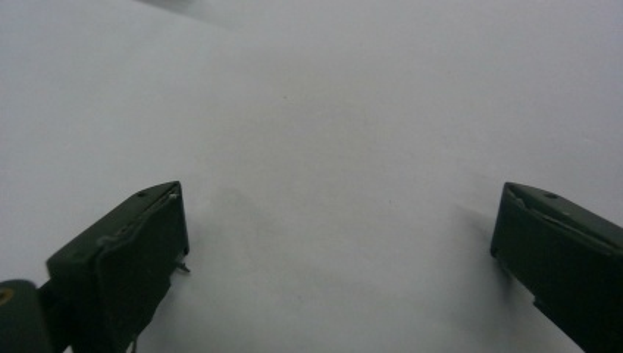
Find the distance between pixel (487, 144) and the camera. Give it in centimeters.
The estimated depth of pixel (487, 144) from the camera is 11.6 cm.
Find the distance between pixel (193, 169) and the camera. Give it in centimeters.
The estimated depth of pixel (193, 169) from the camera is 11.1 cm.
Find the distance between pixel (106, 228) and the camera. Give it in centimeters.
The estimated depth of pixel (106, 228) from the camera is 6.3 cm.
